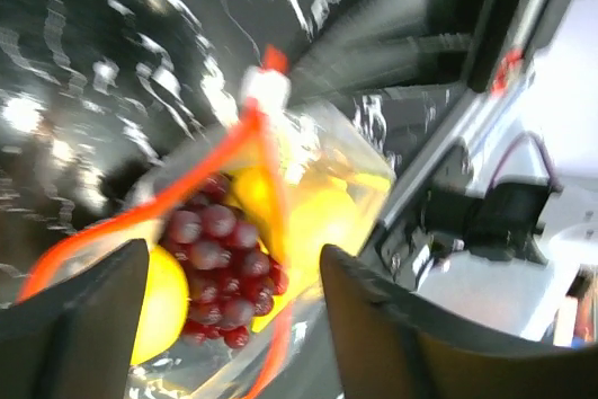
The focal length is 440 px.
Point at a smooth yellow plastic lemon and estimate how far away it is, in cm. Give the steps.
Pixel: (163, 312)
Opposite edges: (155, 355), (173, 258)
Span in pixels = √((173 - 155)² + (355 - 258)²) = 99 px
Actual span ≈ 6.4 cm
Distance from the camera = focal length · actual span / span in pixels = 440 · 6.4 / 99 = 28.4 cm
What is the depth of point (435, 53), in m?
0.183
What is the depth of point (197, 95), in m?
0.356
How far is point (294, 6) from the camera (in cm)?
39.5
